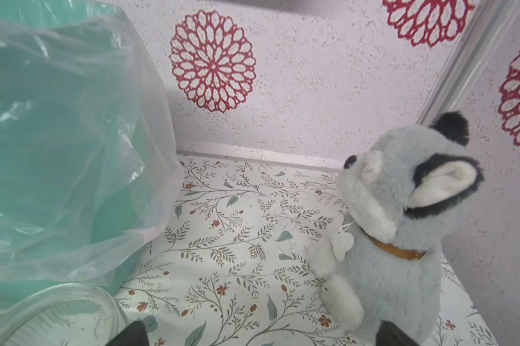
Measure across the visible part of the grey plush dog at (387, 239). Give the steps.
True span ≈ 21.7 cm
Edges: (356, 334), (425, 126)
Span in pixels = √((425 - 356)² + (334 - 126)²) = 219 px
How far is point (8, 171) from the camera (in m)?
0.143
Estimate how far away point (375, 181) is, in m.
0.213
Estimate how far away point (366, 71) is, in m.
0.494
